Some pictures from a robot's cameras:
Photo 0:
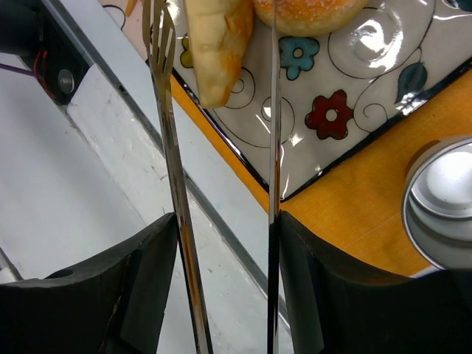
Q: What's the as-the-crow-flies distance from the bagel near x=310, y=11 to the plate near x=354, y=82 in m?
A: Approximately 0.061 meters.
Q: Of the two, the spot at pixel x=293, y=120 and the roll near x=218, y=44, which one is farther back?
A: Probably the spot at pixel x=293, y=120.
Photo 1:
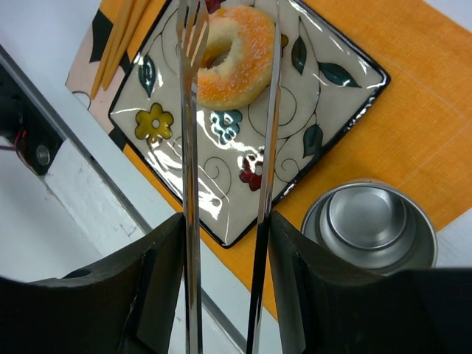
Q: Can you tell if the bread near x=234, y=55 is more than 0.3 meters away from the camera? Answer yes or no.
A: No.
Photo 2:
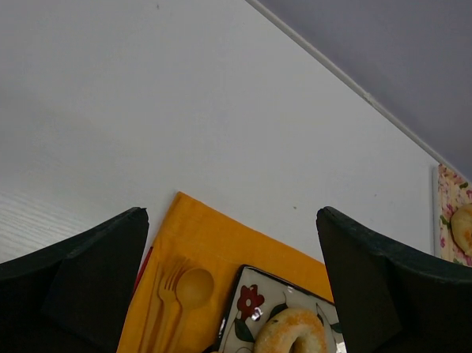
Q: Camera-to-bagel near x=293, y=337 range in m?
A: The bagel near x=293, y=337 sits about 0.333 meters away.
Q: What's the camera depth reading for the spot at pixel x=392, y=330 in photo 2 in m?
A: It's 0.077 meters away.
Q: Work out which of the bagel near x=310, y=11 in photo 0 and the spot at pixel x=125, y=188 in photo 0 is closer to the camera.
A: The bagel near x=310, y=11 in photo 0 is in front.
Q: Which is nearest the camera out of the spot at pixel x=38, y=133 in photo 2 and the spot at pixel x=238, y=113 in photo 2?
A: It looks like the spot at pixel x=38, y=133 in photo 2 is nearer.
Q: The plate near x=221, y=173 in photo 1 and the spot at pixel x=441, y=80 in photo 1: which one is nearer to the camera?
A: The spot at pixel x=441, y=80 in photo 1, I think.
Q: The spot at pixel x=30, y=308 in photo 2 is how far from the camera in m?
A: Its depth is about 0.069 meters.
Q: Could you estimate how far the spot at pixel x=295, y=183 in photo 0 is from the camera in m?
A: Looks like 0.253 meters.
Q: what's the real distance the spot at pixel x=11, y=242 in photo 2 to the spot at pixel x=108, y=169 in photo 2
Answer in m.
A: Roughly 0.106 meters.
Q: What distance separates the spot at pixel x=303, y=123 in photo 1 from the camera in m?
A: Depth: 0.251 meters.
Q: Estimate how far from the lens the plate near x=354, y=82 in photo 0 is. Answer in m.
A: 0.218 meters or so.
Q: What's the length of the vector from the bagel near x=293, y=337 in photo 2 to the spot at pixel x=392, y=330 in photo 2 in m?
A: That's roughly 0.291 meters.
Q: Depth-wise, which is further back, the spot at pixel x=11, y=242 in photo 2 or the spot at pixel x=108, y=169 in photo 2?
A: The spot at pixel x=108, y=169 in photo 2.
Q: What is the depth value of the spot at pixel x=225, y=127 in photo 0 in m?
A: Close to 0.270 meters.
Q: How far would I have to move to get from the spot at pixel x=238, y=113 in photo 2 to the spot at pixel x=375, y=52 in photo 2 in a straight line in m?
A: roughly 0.315 meters
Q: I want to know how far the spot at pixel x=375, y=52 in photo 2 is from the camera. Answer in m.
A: 0.562 meters, roughly.
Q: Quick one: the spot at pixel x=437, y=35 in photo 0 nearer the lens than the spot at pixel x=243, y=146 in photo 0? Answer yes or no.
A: Yes.
